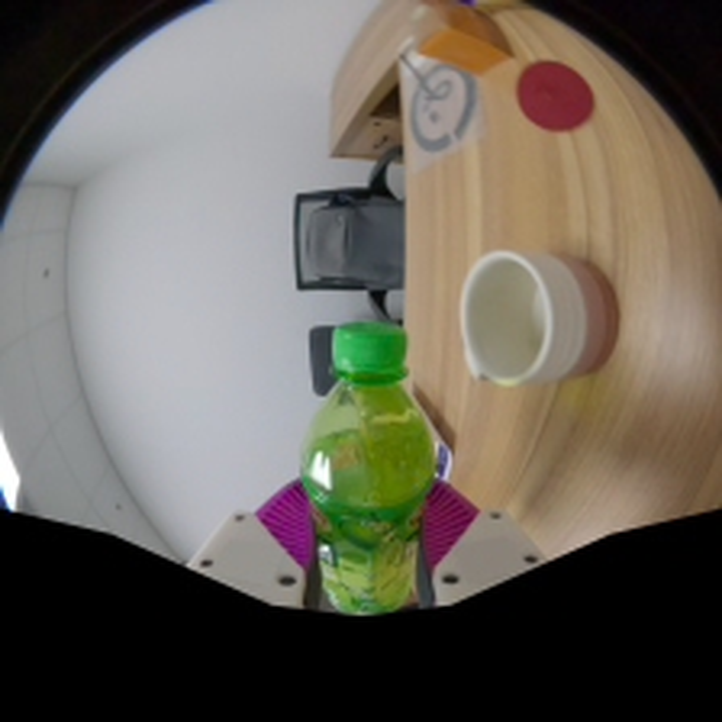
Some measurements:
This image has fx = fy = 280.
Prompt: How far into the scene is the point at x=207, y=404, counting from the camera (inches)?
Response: 58.2 inches

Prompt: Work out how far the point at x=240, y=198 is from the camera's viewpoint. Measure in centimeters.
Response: 114.3 centimeters

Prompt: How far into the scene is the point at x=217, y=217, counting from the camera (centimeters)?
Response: 114.9 centimeters

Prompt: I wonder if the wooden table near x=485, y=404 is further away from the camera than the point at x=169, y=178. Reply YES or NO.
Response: NO

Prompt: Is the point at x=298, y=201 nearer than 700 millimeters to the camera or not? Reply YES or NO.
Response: NO

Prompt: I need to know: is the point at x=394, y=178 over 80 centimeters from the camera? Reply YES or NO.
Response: YES

